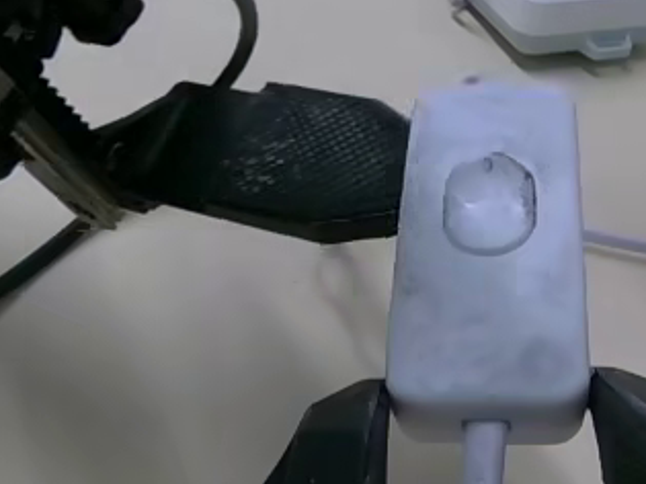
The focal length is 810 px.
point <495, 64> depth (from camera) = 35.2 centimetres.
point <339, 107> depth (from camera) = 15.0 centimetres.
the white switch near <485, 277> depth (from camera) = 10.2 centimetres.
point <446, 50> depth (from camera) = 36.0 centimetres.
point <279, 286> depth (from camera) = 25.2 centimetres.
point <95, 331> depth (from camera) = 24.1 centimetres.
